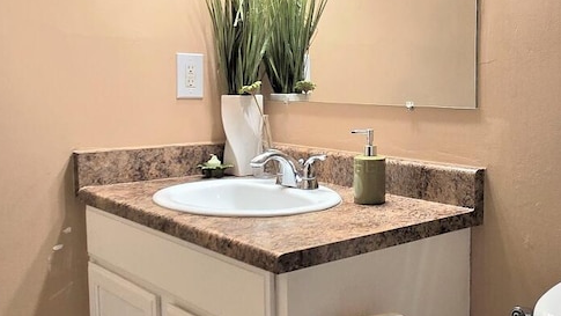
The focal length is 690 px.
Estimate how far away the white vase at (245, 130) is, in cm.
194.9
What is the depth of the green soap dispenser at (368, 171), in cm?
151.4
